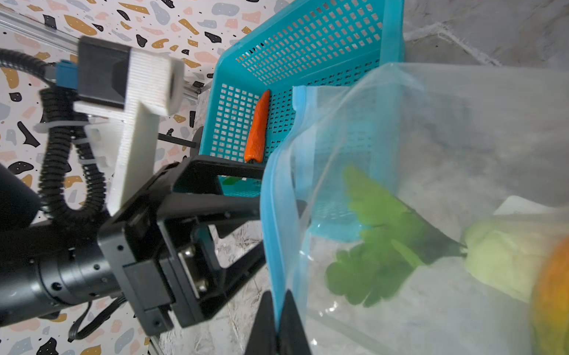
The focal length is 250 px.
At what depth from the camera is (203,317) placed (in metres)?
0.133

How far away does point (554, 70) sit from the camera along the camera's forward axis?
20.4 cm

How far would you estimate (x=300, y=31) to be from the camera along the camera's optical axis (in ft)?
1.096

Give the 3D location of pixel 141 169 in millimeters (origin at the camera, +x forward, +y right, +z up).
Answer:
(144, -85, 5)

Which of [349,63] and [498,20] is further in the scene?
[349,63]

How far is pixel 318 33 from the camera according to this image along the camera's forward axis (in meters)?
0.330

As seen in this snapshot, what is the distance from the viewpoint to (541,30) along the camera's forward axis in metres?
0.213

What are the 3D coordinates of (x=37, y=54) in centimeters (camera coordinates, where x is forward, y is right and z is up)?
(58.3, -61.8, 28.9)

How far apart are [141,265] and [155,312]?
27mm

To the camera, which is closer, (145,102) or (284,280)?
(284,280)

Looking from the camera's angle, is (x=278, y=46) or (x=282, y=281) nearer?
(x=282, y=281)

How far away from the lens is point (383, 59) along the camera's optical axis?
204mm

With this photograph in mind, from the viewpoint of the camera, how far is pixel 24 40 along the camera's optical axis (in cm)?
56.7

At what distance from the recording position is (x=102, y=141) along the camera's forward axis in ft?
0.449

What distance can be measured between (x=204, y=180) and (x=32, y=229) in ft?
0.334

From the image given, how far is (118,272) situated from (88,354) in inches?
31.59

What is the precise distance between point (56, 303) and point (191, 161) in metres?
0.110

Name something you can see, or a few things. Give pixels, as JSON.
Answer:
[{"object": "bag", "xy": [465, 115]}]
